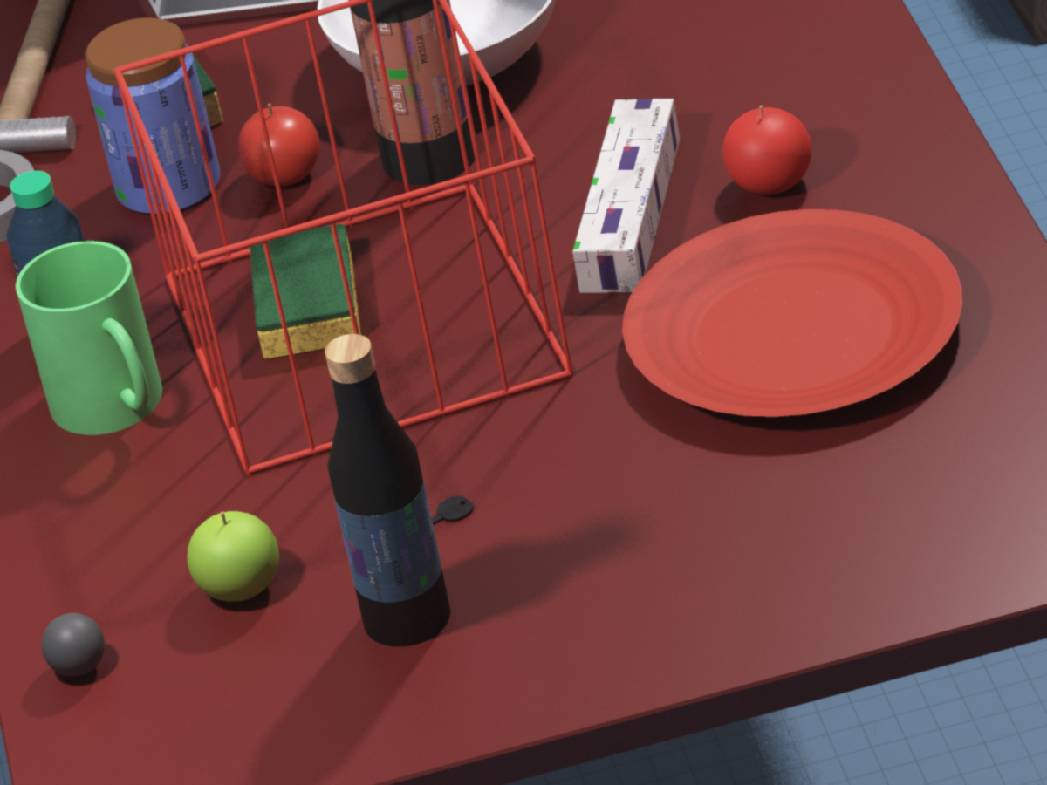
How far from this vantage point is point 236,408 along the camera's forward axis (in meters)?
2.973

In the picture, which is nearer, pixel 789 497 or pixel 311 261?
pixel 789 497

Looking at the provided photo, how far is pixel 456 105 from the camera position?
310.2 centimetres

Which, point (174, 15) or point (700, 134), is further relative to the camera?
point (174, 15)

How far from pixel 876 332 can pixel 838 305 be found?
4.5 cm

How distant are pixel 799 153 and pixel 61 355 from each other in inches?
22.60

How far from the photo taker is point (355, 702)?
2699 mm

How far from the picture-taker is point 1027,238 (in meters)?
2.994

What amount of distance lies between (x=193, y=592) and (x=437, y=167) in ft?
1.610

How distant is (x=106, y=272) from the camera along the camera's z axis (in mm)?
2980

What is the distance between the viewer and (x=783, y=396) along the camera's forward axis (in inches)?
113.24

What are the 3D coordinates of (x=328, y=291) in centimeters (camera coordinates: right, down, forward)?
(-14.4, -7.5, 301.6)

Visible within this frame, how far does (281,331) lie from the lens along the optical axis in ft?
9.842

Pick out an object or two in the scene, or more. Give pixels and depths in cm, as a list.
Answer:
- plate (792, 312): 295.9 cm
- jar (155, 110): 312.2 cm

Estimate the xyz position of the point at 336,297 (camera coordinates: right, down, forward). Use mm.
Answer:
(-138, -70, 3008)

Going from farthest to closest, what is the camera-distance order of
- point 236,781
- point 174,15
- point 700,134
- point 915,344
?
point 174,15, point 700,134, point 915,344, point 236,781

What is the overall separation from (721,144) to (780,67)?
0.109 m

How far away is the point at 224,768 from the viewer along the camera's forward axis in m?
2.667
